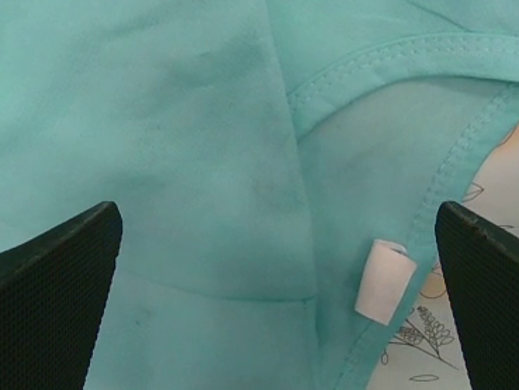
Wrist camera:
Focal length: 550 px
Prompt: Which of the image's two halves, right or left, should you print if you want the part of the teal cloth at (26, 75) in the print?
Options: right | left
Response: left

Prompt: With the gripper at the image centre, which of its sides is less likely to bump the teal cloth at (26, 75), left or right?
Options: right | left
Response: right

